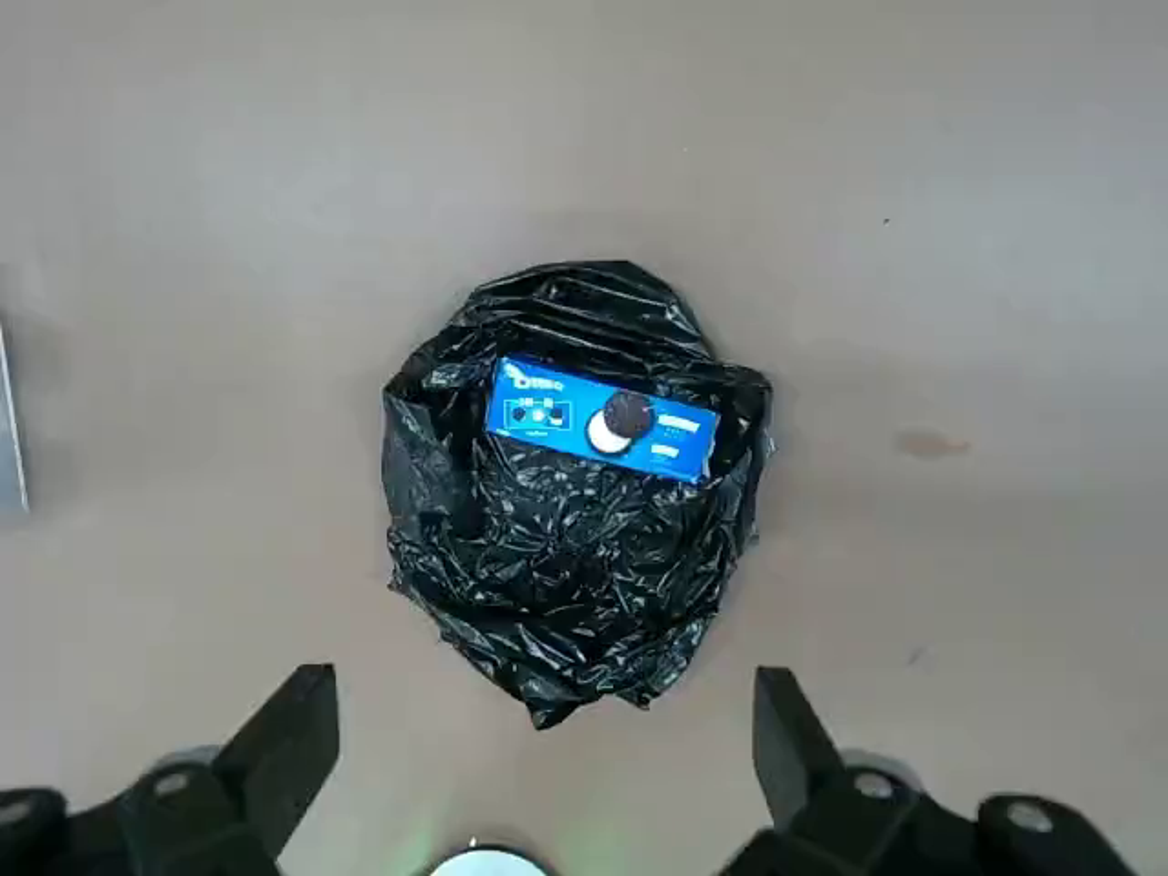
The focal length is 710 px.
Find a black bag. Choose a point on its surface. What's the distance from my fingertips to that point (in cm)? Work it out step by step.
Where the fingertips would meet: at (549, 677), depth ~ 15.6 cm
Black bag: at (573, 573), depth ~ 64.5 cm
Ahead = object depth - fingertip depth = 64.5 - 15.6 = 48.9 cm
Right of the fingertips ~ -0.4 cm
Down from the fingertips ~ 6.4 cm
Distance = sqrt(ahead**2 + right**2 + down**2) = sqrt(48.9**2 + (-0.4)**2 + 6.4**2) = 49.3 cm
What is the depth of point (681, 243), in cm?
58.4
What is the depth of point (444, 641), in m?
0.619
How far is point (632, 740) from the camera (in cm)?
69.2
